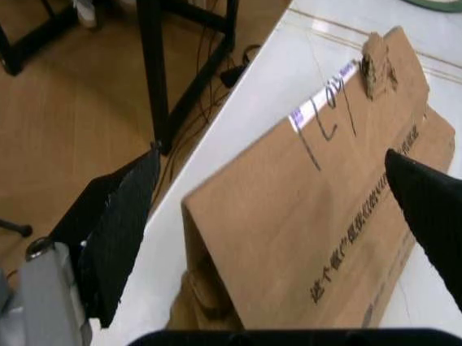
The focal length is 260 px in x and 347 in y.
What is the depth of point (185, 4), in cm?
159.3
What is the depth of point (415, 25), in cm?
36.6
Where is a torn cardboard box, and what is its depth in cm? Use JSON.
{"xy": [298, 236], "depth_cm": 12.1}
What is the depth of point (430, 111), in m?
0.206
